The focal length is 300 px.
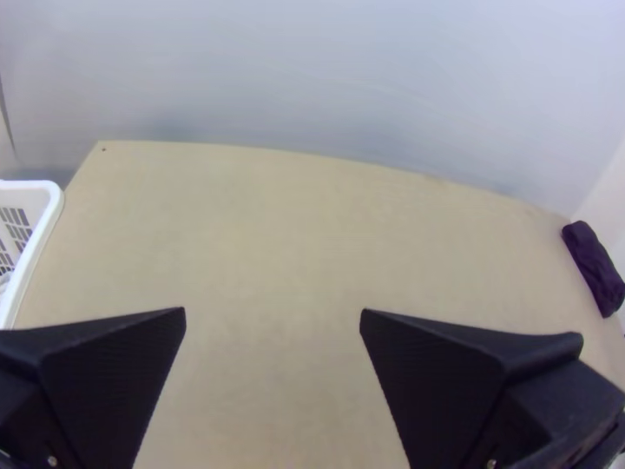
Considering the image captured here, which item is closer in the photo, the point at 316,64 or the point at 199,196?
the point at 199,196

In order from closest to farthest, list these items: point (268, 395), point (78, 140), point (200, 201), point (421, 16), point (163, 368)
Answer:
point (163, 368) → point (268, 395) → point (200, 201) → point (421, 16) → point (78, 140)

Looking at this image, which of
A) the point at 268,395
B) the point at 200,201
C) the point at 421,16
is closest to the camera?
the point at 268,395

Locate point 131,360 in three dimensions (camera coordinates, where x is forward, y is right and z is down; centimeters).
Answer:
(6.3, -4.6, 3.3)

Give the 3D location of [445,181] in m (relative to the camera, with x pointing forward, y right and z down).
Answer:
(0.542, 0.264, -0.102)

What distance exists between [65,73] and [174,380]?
602 mm

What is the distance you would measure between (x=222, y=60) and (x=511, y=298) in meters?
0.609

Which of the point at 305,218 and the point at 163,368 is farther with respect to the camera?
the point at 305,218

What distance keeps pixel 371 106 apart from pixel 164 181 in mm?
406

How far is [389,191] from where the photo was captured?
0.462 m

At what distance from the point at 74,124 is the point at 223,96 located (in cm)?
34.5

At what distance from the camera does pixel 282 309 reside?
0.281 metres

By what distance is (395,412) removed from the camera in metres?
0.081

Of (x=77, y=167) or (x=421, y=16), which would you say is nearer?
(x=421, y=16)

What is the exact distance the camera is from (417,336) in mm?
76

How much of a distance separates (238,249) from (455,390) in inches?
11.11

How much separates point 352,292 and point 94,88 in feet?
1.933

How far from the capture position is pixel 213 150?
1.399 feet

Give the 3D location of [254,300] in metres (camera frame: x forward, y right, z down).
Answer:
(0.280, -0.055, 0.064)

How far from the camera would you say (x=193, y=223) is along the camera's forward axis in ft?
1.061

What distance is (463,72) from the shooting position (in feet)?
1.609

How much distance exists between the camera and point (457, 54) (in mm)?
461

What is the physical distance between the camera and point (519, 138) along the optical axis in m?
0.609
